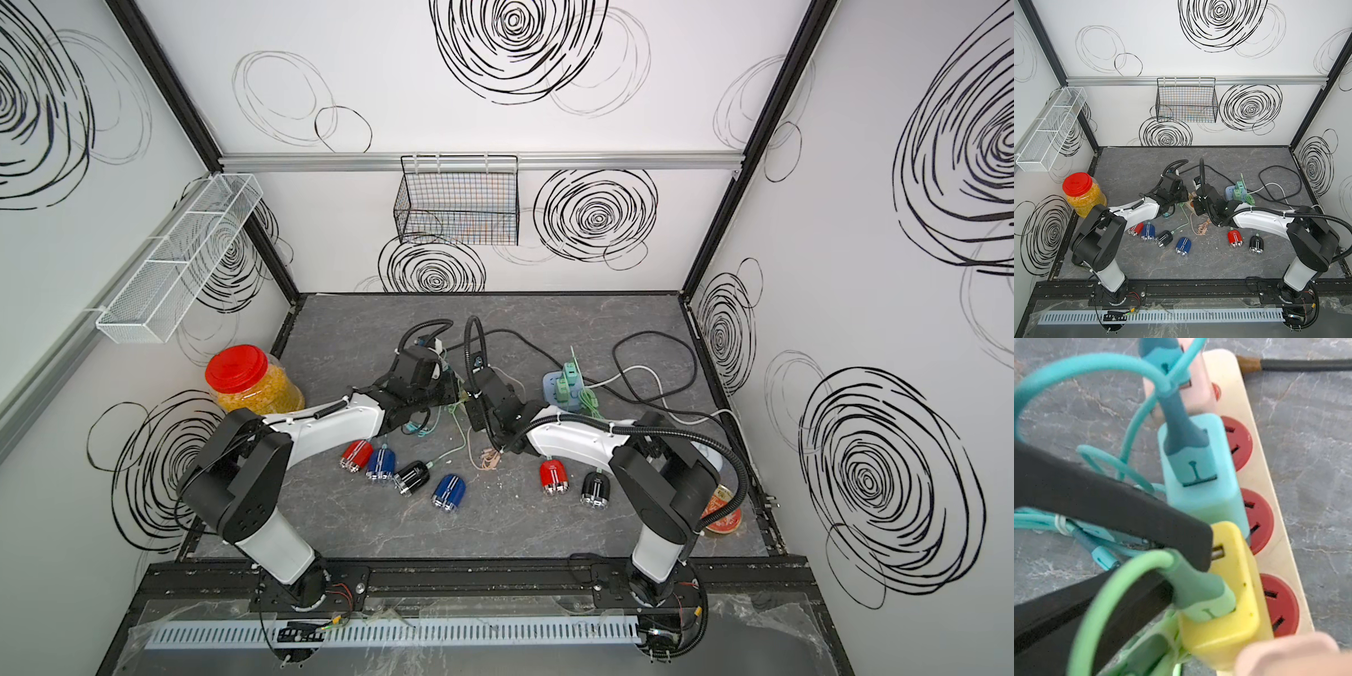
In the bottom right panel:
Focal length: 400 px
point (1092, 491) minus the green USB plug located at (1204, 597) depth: -3.0 cm
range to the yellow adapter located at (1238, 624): 12.3 cm
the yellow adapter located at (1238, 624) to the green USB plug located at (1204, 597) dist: 1.5 cm
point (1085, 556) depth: 24.5 cm
